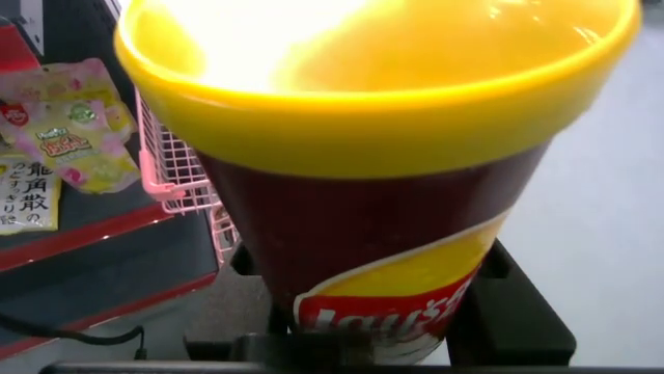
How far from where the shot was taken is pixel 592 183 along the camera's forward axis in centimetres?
144.8

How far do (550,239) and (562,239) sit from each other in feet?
0.165

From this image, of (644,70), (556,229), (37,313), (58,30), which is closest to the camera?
(58,30)

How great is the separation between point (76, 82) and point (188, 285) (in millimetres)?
616

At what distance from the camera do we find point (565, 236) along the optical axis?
1330 mm

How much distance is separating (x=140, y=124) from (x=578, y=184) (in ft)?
5.317

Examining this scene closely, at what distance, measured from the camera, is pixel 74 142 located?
595 millimetres

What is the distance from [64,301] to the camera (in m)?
0.953

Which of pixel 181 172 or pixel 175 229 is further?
pixel 175 229

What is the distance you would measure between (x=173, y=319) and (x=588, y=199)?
161.0 cm

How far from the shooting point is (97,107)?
57.0 cm

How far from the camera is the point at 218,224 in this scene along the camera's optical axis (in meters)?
1.070

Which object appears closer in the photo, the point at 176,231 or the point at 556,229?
the point at 176,231

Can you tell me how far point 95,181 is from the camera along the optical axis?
665 mm

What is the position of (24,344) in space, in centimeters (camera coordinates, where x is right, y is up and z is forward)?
(-81.9, -42.1, 95.0)

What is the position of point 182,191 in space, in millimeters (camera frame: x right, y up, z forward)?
(-205, -5, 486)

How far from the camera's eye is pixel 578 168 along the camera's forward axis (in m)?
1.475
